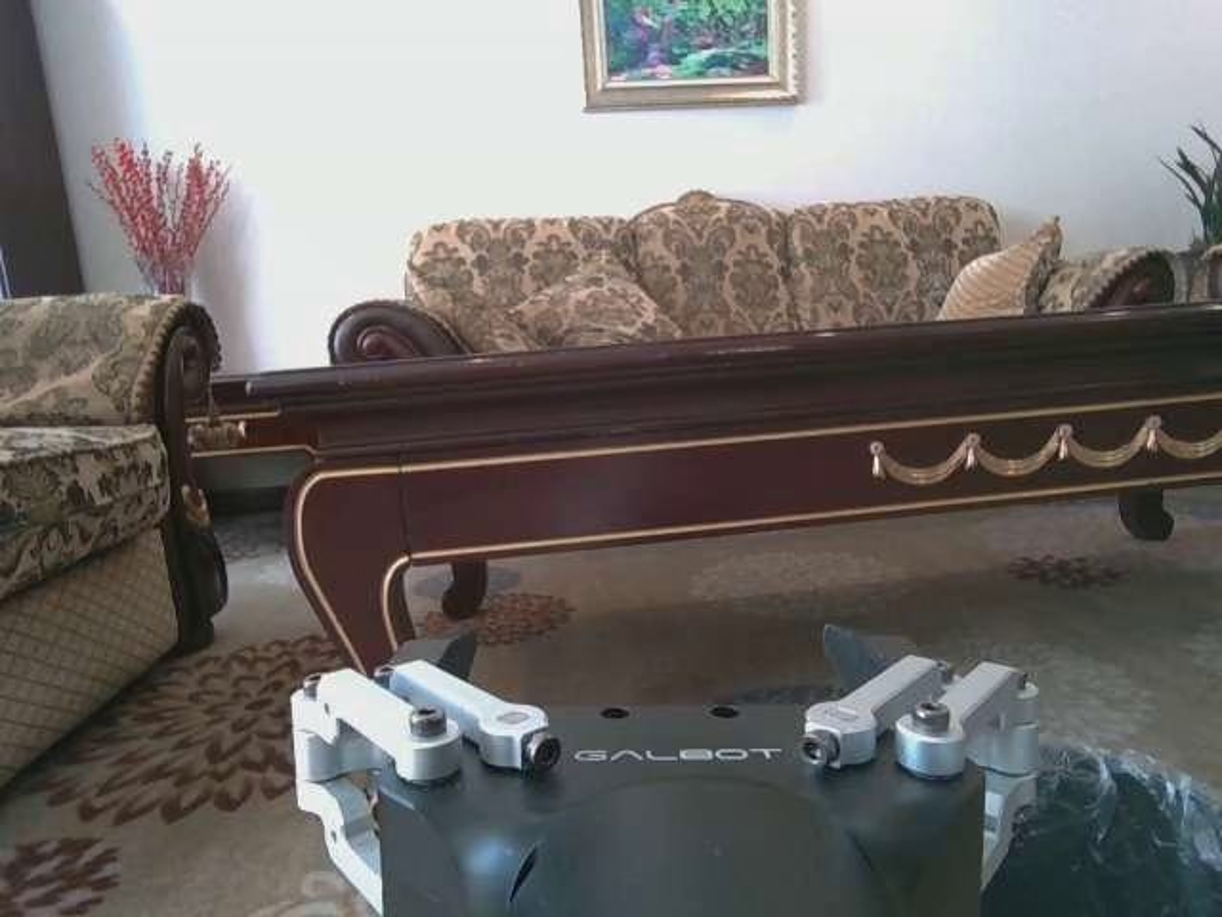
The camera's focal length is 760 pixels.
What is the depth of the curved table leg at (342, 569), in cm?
76.7
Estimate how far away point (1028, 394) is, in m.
0.824
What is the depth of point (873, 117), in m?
2.819
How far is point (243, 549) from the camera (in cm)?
218.1
